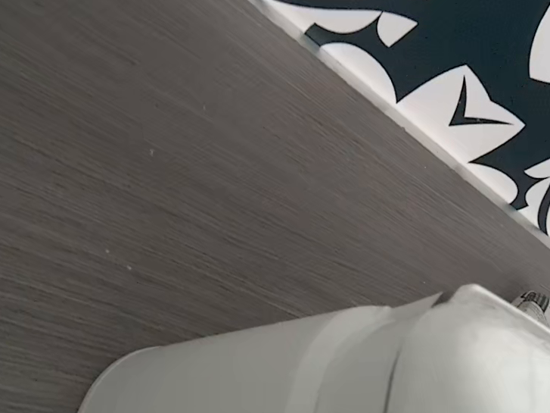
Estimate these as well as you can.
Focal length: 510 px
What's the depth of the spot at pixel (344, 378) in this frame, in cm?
approximately 12.9 centimeters
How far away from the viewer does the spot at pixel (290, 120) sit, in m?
approximately 0.424 meters
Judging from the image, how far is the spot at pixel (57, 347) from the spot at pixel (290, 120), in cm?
approximately 23.4 centimeters
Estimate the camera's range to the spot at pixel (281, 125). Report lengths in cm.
approximately 41.7 centimeters
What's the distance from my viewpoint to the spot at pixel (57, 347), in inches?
approximately 11.1 inches
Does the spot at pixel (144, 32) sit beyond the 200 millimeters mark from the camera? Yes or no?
yes
